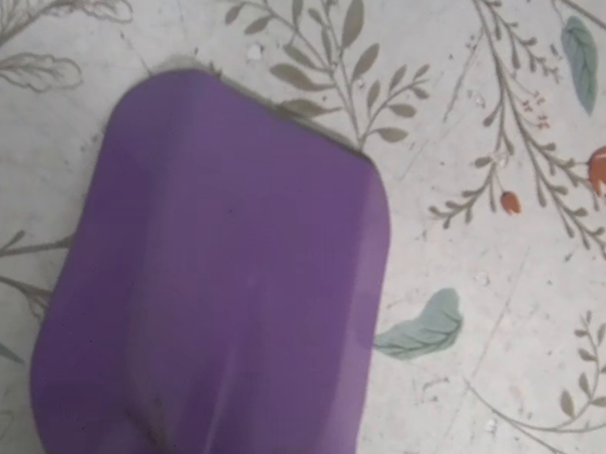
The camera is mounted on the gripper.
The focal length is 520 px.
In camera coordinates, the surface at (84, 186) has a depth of 0.104 metres.
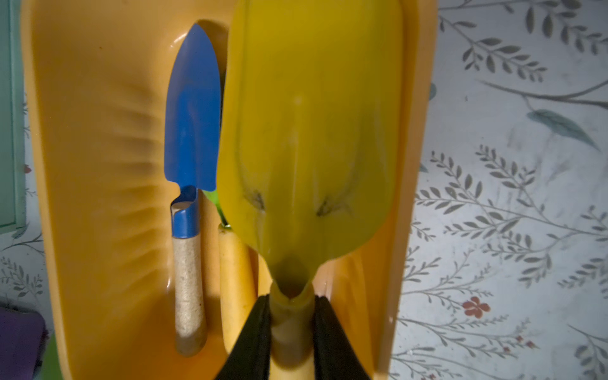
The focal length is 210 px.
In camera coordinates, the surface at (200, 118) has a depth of 0.130 metres.
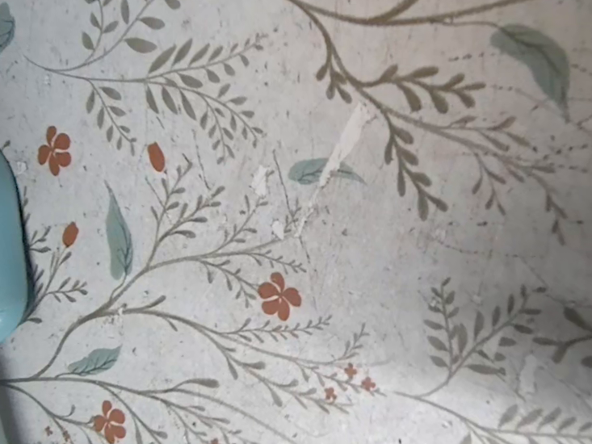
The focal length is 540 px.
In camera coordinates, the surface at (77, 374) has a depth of 0.220 metres.
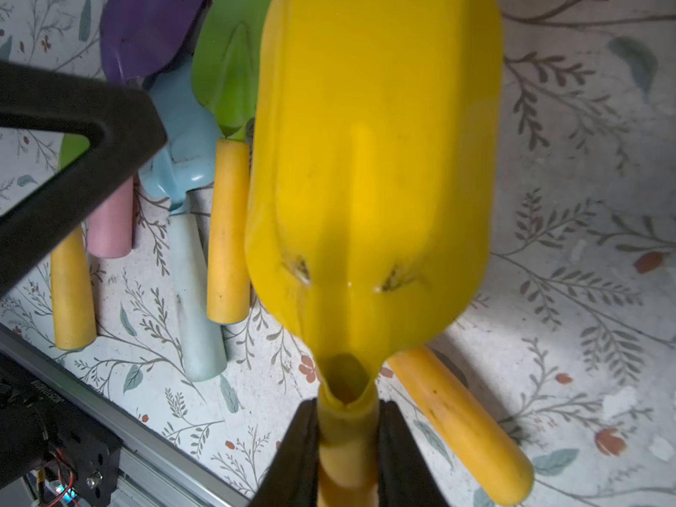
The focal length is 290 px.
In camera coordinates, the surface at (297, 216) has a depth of 0.071 metres.
